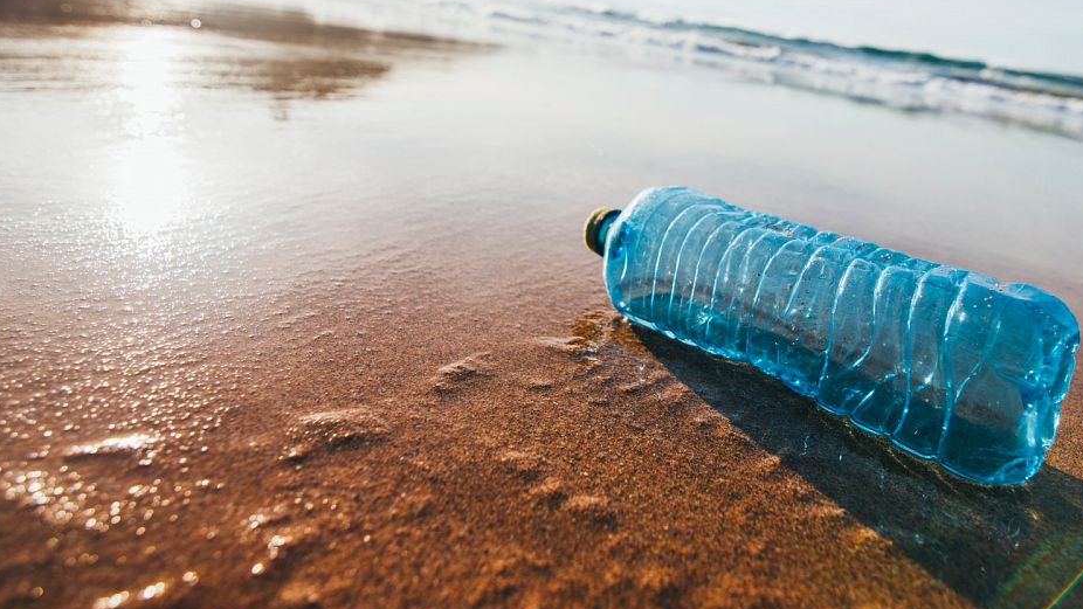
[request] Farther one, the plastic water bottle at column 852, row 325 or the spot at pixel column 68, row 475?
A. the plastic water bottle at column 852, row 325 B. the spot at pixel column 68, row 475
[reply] A.
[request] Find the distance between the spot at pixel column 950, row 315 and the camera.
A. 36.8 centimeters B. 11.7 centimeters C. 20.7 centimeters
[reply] A.
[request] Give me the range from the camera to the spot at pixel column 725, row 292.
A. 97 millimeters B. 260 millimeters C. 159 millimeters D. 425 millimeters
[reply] D.
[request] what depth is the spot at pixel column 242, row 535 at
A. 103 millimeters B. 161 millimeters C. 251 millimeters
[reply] C.
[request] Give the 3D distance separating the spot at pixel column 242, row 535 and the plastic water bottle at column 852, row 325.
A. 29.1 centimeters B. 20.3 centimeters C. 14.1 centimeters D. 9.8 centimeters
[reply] A.
